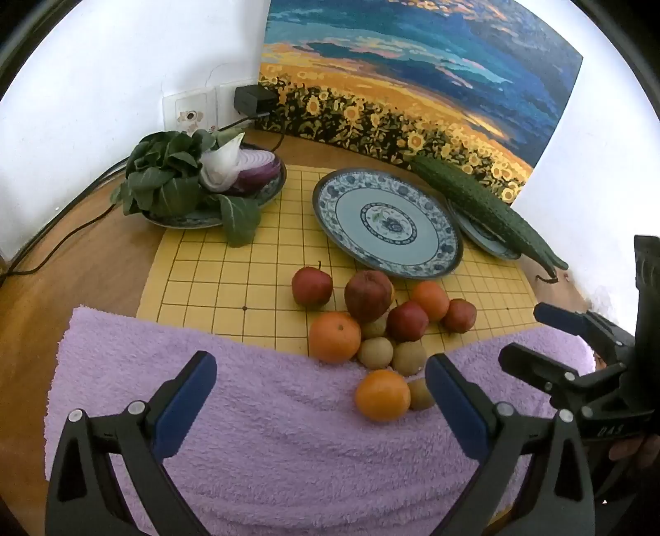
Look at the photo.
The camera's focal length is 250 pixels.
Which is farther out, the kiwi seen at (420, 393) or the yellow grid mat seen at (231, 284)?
the yellow grid mat

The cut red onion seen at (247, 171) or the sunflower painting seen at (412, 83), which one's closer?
the cut red onion

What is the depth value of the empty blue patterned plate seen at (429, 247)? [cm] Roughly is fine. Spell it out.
twenty-six centimetres

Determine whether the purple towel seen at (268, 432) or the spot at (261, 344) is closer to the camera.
the purple towel seen at (268, 432)

